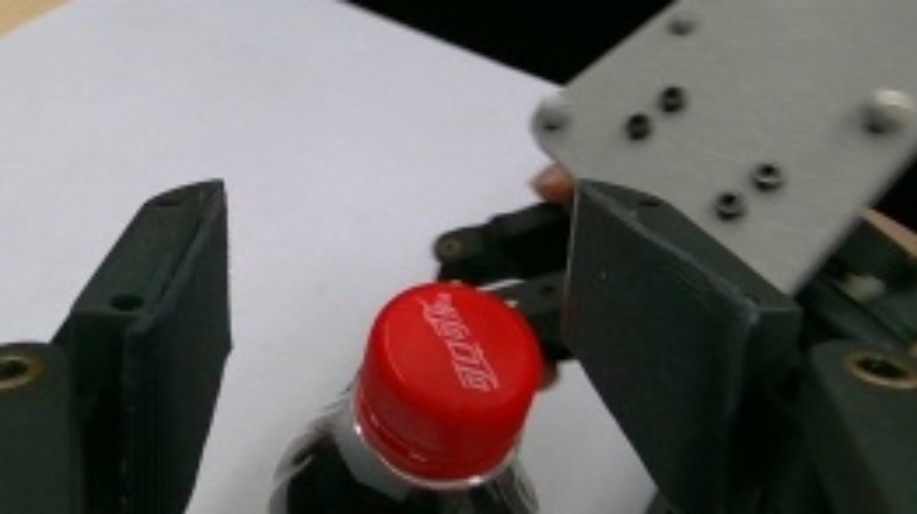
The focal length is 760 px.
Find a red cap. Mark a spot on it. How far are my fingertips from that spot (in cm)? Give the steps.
Where the fingertips would meet: at (418, 248), depth ≈ 11.2 cm
Red cap: at (449, 375), depth ≈ 12.8 cm
Ahead = object depth - fingertip depth = 12.8 - 11.2 = 1.6 cm
Right of the fingertips ≈ 0.7 cm
Down from the fingertips ≈ 2.2 cm
Distance = √(ahead² + right² + down²) = √(1.6² + 0.7² + 2.2²) = 2.8 cm
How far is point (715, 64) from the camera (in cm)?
13.1
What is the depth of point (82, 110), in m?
0.474
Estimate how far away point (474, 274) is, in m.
0.206
